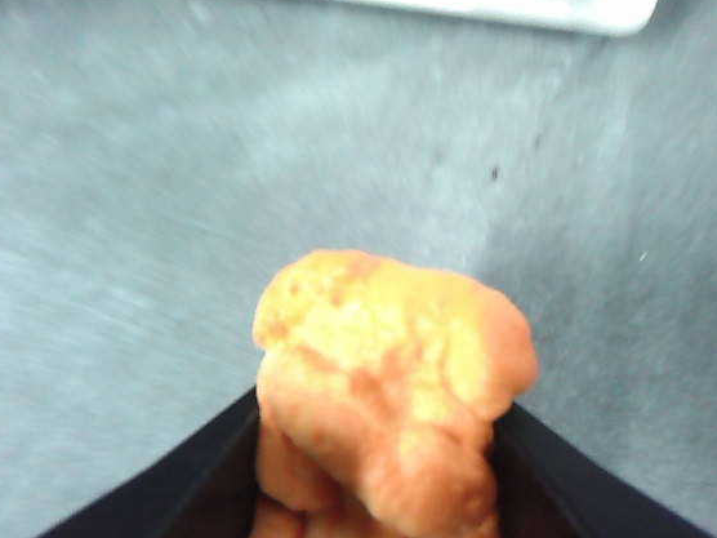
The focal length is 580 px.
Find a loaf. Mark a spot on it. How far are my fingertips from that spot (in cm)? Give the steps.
Where the fingertips would meet: pixel (374, 398), depth ≈ 12.3 cm
Loaf: pixel (392, 403), depth ≈ 9.4 cm
Forward = object depth − fingertip depth = 9.4 − 12.3 = -2.9 cm
Right of the fingertips ≈ 0.3 cm
Down from the fingertips ≈ -0.6 cm
Straight-line distance = √(forward² + right² + down²) = √((-2.9)² + 0.3² + (-0.6)²) = 3.0 cm
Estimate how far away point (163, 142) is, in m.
0.276
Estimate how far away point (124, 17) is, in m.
0.304
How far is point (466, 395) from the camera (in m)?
0.095
